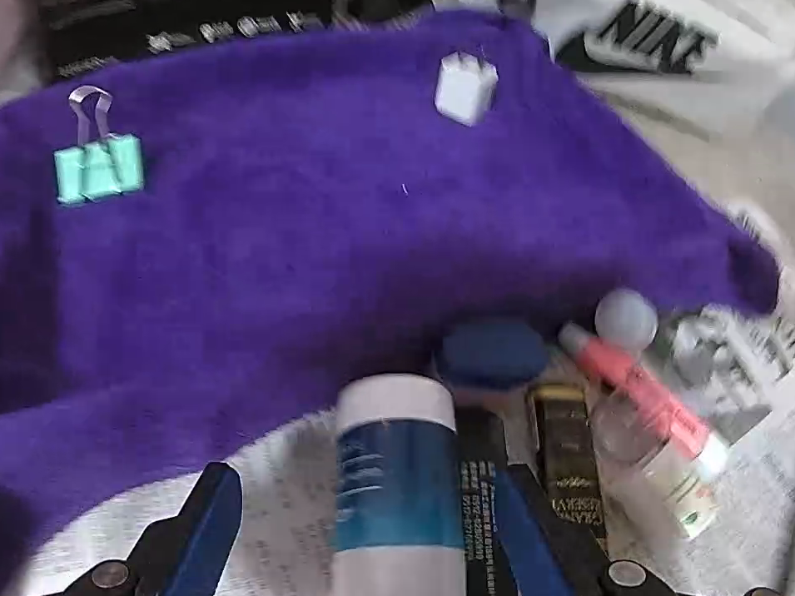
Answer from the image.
(1) Is the blue lid too wide to fit between the fingers when they open to 5cm?
Solution: no
(2) Does moving the purple towel at (252, 281) to where the blue label is mean moving it farther from the camera or closer to the camera?
Solution: closer
(3) Which horizontal direction does the pale ball take toward the blue label in this image, right or left?
Solution: left
(4) The blue label doesn't move. Which way, right or left, does the purple towel at (252, 281) need to travel in the image to reach it?
Solution: right
(5) The purple towel at (252, 281) is fixed in place; which horizontal direction should the white charger plug be shifted to reach it?
Solution: left
